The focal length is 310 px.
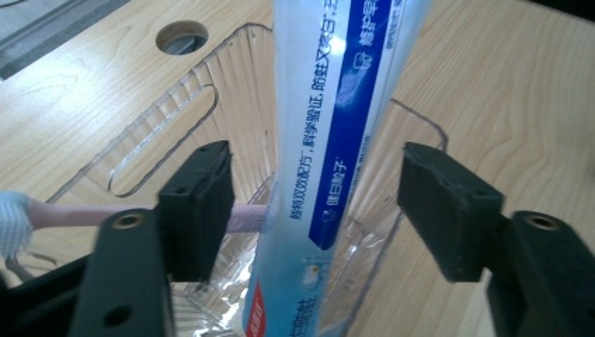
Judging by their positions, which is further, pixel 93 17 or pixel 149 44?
pixel 93 17

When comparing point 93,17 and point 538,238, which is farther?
point 93,17

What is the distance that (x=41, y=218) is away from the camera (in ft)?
0.302

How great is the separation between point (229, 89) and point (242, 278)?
6.05 inches

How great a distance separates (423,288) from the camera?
0.599ft

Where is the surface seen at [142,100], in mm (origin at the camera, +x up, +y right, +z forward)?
(57, -129, 252)

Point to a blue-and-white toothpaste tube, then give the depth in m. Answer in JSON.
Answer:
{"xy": [337, 141], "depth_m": 0.079}

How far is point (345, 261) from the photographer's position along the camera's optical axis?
0.622ft

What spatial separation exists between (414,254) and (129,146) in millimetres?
210

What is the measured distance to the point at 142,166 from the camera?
0.219 m

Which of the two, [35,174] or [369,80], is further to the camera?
[35,174]

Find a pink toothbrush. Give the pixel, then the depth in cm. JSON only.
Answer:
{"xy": [70, 214], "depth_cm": 10.1}

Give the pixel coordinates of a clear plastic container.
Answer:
(176, 120)

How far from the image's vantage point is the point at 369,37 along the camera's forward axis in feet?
0.233

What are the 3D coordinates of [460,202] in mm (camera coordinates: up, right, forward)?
(-8, 40, 74)

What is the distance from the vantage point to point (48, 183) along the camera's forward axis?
0.213m

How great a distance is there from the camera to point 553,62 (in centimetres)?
27.9

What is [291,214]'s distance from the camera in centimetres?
8.7

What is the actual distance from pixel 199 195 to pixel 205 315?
0.129 meters
